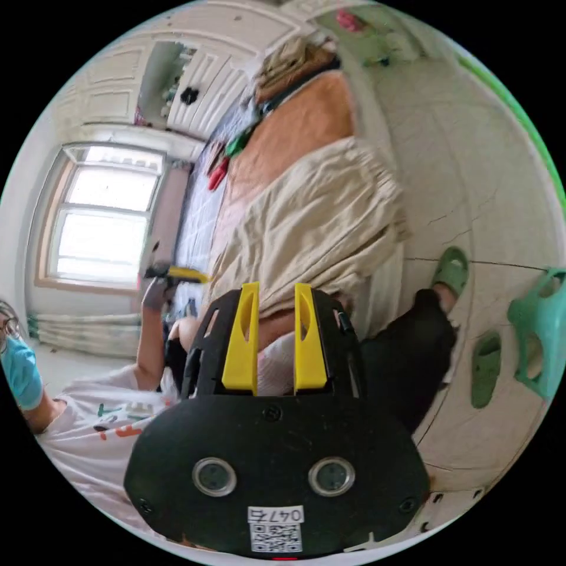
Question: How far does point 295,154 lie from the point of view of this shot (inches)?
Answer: Somewhere near 13.0 inches.

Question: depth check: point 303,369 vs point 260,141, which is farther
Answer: Point 260,141 is more distant.

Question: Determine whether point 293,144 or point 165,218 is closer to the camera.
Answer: Point 293,144 is closest.

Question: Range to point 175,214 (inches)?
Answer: I'd say 68.6 inches.

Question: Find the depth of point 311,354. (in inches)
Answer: Close to 2.8 inches.

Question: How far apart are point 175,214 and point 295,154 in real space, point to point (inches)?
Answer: It's about 81.8 inches.

